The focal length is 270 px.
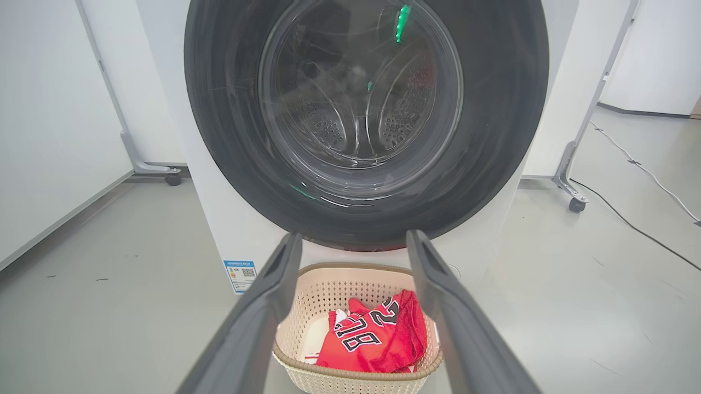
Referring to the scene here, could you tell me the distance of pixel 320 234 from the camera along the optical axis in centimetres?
51.3

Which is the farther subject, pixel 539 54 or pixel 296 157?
pixel 296 157

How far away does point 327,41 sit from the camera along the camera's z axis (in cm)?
40.9

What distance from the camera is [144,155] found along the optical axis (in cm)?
108.9

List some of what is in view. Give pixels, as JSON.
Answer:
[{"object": "steel drum", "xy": [356, 120]}]

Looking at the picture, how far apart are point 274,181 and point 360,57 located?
0.25 meters

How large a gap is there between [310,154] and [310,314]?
337 millimetres

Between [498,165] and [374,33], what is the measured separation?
269mm

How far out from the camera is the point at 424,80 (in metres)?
0.41

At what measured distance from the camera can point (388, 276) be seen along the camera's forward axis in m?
0.54

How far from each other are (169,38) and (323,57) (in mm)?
230

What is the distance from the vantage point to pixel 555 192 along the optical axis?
1.17 meters

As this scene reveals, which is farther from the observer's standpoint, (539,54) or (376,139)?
(376,139)

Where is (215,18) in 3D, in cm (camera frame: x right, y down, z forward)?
(-18.4, -26.0, 35.0)

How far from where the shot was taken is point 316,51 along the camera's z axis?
1.374ft

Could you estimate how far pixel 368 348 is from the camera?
0.46 meters

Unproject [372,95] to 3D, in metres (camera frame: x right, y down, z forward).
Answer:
(0.035, -0.193, 0.448)

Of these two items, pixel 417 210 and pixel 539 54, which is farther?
pixel 417 210
